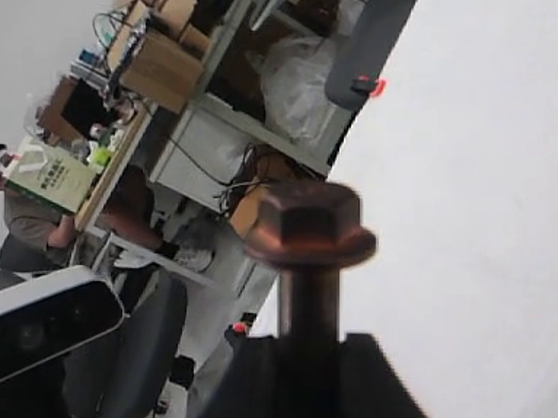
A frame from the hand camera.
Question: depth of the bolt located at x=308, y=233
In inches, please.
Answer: The bolt located at x=308, y=233 sits about 3.7 in away.

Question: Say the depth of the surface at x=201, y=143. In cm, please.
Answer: 250.0 cm from the camera.

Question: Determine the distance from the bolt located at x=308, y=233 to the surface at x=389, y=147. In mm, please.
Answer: Around 536 mm, point to point.

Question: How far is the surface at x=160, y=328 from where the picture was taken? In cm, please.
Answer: About 216.5 cm.

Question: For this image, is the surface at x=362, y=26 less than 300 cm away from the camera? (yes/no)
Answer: yes

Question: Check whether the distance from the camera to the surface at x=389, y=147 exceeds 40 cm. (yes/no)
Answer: yes

